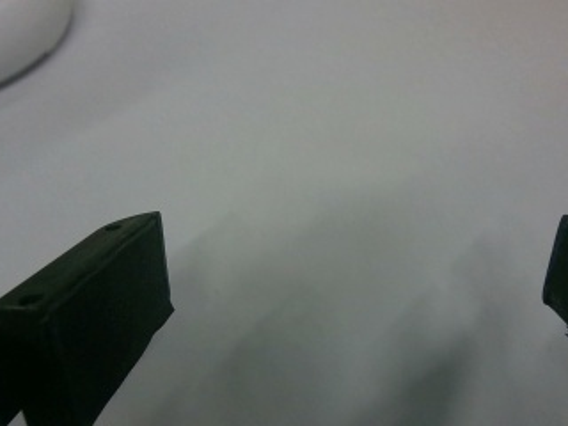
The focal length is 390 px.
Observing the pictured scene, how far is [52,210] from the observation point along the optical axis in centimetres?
15.5

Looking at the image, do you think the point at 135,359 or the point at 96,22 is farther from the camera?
the point at 96,22

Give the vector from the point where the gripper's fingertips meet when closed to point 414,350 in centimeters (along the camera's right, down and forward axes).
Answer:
(2.0, 3.5, 0.4)

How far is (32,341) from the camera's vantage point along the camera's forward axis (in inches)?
2.34

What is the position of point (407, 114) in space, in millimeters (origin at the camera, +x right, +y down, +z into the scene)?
(55, -44, 166)

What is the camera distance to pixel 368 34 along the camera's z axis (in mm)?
197

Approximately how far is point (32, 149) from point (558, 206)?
214mm

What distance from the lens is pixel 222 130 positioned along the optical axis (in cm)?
16.9

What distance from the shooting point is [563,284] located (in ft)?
0.256

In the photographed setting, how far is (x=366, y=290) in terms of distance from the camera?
127 mm

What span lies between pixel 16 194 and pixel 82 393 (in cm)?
12.5

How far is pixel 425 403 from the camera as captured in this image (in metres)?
0.108

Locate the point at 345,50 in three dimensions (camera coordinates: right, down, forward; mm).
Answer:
(31, -82, 191)

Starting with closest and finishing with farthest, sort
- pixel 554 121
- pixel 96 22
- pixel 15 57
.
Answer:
pixel 554 121
pixel 15 57
pixel 96 22

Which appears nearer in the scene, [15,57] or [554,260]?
[554,260]

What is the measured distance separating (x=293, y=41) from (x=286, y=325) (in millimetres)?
145

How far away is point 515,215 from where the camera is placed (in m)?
0.136

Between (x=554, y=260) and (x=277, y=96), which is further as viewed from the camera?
(x=277, y=96)

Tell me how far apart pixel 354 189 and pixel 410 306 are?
4.9cm

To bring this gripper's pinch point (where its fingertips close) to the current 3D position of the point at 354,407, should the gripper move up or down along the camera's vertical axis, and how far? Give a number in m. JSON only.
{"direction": "down", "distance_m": 0.049}

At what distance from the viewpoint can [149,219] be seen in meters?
0.085

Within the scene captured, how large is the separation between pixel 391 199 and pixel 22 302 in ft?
0.385

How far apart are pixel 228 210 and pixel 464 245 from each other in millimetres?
87

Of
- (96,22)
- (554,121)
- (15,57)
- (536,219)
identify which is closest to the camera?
(536,219)

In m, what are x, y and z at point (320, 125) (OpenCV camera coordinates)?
(0.016, -0.038, 0.167)

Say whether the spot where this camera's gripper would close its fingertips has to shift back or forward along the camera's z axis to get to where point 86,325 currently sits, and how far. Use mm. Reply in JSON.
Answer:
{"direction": "back", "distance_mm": 46}

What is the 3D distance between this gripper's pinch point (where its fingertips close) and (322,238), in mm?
27
